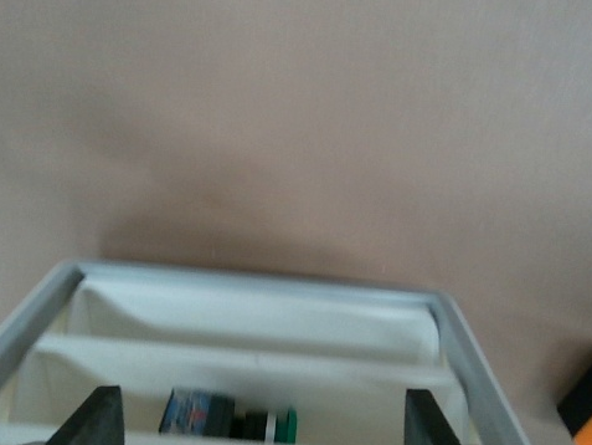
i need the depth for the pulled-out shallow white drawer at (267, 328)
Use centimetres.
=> Approximately 34.9 centimetres
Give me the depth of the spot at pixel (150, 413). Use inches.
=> Approximately 11.6 inches
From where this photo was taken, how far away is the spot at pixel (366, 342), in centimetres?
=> Approximately 35.0 centimetres
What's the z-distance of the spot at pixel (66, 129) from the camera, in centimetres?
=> Approximately 32.0 centimetres
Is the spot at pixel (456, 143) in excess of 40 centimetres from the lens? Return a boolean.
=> False
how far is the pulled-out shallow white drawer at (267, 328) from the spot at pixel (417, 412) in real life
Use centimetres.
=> Approximately 22.2 centimetres
